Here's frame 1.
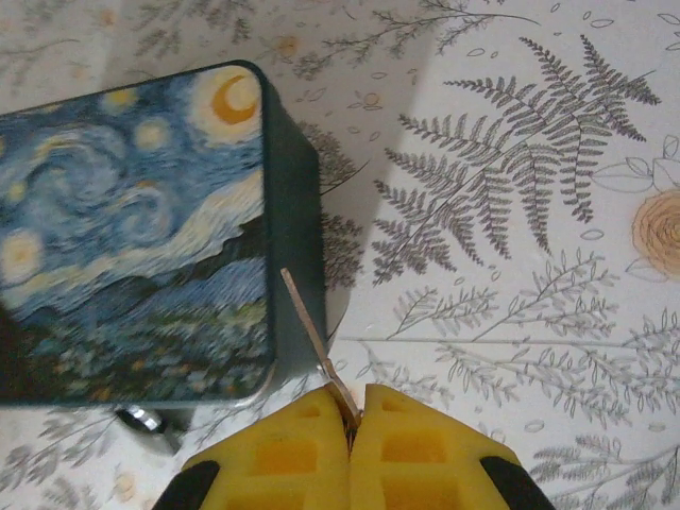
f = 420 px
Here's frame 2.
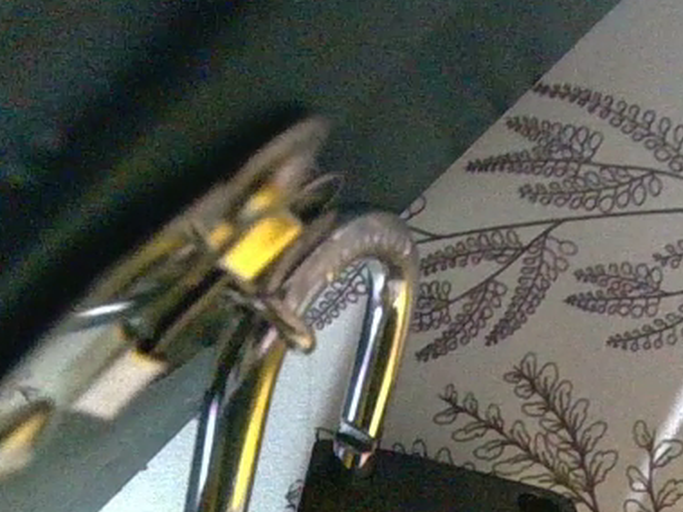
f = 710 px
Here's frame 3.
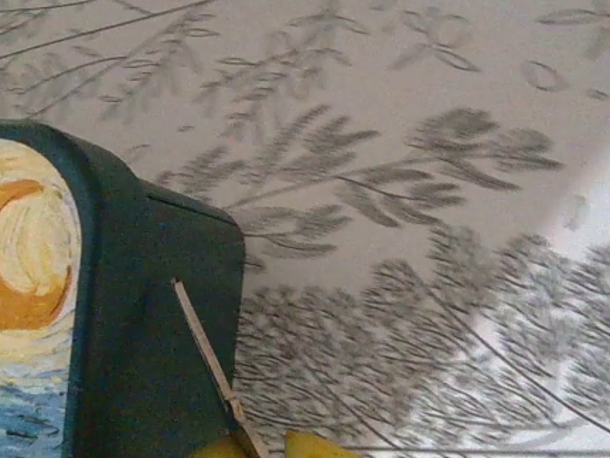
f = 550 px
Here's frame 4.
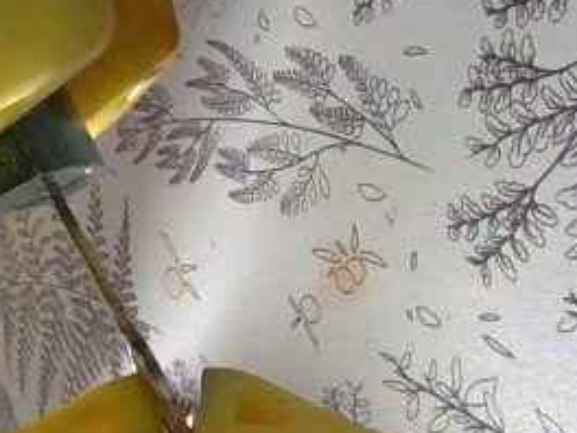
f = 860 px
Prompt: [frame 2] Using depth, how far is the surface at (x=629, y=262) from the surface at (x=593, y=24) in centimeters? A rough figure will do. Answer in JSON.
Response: {"result_cm": 3}

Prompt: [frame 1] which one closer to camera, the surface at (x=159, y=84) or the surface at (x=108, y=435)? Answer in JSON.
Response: {"result": "surface at (x=159, y=84)"}

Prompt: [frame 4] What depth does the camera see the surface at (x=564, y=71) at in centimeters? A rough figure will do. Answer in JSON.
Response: {"result_cm": 13}

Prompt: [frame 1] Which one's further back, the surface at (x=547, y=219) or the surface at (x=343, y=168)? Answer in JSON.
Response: {"result": "surface at (x=343, y=168)"}

